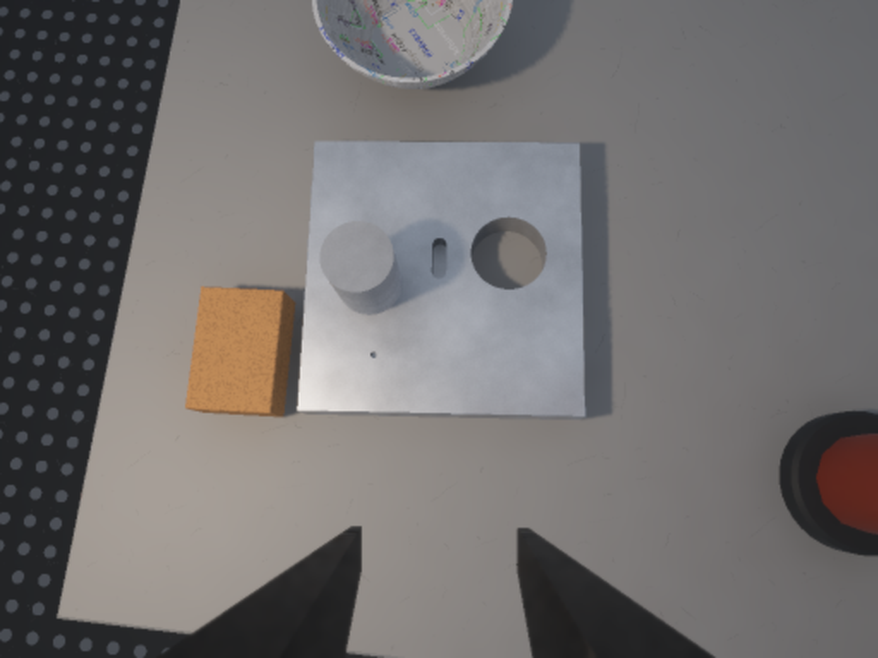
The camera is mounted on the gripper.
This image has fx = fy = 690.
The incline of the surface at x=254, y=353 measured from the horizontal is 0°.
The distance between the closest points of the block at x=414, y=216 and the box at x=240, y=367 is 1.3 cm.
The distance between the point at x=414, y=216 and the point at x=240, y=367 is 15.3 cm.
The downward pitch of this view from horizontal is 78°.
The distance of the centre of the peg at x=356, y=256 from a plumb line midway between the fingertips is 15.0 cm.
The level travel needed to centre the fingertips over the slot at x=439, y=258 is 15.7 cm.
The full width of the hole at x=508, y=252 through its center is 5.1 cm.
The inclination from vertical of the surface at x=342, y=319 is 89°.
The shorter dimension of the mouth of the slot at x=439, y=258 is 1.0 cm.
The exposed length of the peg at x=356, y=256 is 5.9 cm.
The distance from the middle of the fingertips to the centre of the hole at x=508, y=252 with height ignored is 16.4 cm.
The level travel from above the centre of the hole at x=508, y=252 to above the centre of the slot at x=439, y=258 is 4.7 cm.
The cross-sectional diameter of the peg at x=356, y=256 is 4.4 cm.
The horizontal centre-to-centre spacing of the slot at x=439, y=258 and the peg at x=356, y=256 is 4.9 cm.
